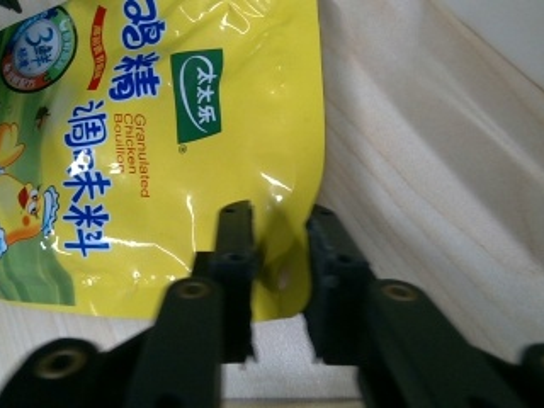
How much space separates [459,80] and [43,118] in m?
0.15

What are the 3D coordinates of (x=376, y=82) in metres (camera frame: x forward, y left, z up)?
(0.120, -0.033, 0.038)

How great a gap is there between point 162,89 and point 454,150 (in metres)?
0.10

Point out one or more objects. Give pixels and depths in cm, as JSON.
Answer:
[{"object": "yellow chicken-bouillon pouch", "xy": [133, 153], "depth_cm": 13.0}]

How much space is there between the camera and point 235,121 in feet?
0.39

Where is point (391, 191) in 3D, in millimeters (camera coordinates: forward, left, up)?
(114, -35, 4)

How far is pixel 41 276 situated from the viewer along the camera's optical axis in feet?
0.45

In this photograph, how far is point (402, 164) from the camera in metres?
0.11

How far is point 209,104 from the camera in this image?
0.12 meters

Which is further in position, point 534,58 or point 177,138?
point 177,138

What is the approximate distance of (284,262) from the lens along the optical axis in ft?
0.30

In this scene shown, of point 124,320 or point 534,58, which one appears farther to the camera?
point 124,320

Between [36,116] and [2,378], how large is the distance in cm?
12.4

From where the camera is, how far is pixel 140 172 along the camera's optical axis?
0.425 ft

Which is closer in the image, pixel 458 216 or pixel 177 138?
pixel 458 216

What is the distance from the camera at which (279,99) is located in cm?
11.3

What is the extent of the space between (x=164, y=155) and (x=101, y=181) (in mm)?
27

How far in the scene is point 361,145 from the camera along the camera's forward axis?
119mm
